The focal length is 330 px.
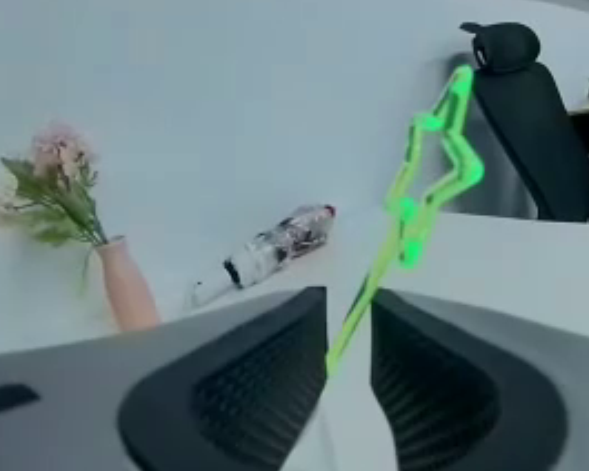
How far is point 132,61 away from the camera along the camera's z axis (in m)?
0.493

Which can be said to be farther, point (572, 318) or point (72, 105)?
point (72, 105)

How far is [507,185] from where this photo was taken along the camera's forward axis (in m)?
1.039

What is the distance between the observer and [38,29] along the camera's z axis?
0.416 metres

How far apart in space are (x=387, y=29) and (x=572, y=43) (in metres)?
1.691

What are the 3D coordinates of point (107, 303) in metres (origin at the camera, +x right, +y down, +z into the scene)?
(-0.300, 0.121, 0.544)

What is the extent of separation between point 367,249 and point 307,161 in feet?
0.776

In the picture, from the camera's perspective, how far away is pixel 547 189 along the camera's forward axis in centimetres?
69.6

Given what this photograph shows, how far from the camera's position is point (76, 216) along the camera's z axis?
412 millimetres

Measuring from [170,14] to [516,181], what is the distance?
120.9 cm

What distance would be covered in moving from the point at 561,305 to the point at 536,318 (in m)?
0.028

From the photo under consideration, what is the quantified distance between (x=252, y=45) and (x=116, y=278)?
467 millimetres

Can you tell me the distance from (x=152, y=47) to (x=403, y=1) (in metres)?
0.681

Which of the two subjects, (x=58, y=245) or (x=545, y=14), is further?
(x=545, y=14)

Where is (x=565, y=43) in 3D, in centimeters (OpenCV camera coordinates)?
(155.7, -100.2, 132.0)

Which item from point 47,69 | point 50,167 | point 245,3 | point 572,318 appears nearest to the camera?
point 572,318

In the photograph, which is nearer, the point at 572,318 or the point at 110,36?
the point at 572,318

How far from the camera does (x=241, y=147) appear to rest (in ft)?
1.984

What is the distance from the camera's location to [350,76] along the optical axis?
0.689 m

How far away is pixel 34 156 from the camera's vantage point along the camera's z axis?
36.5cm

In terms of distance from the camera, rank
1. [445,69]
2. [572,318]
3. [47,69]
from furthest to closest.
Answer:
1. [445,69]
2. [47,69]
3. [572,318]

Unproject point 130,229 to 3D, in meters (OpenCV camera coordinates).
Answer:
(-0.266, 0.001, 0.542)

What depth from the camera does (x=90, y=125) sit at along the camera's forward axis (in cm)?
48.7
